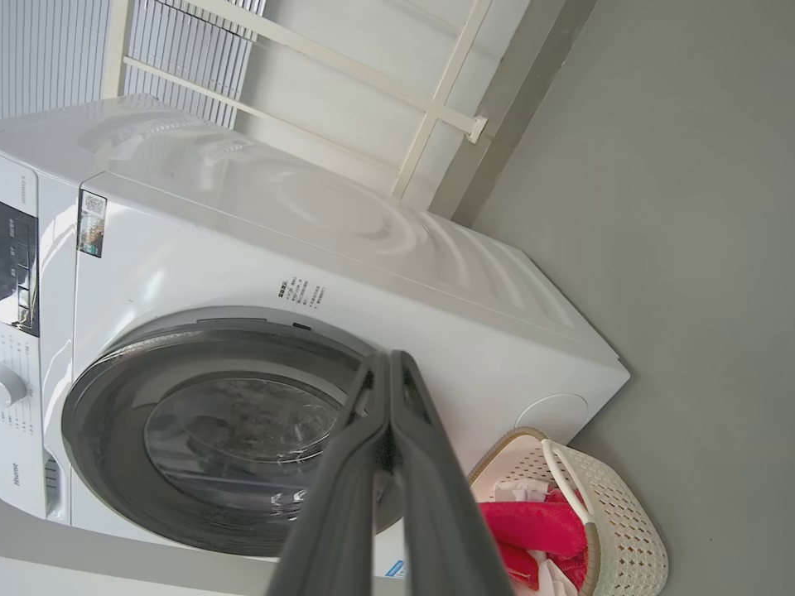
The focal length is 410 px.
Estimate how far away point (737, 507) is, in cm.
41.0
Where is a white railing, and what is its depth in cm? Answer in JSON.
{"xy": [263, 27], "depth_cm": 103.8}
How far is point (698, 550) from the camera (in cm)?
43.2
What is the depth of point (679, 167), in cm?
60.6
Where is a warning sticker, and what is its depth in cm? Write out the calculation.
Position in the image: (94, 204)
Edges: (89, 254), (93, 194)
Size in the image = sqrt((93 - 89)**2 + (254 - 194)**2) = 60 px
True size ~ 6.1 cm
Depth = focal length * true size / size in the image = 410 * 6.1 / 60 = 41.7 cm
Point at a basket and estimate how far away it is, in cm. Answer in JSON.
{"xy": [628, 553], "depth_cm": 42.0}
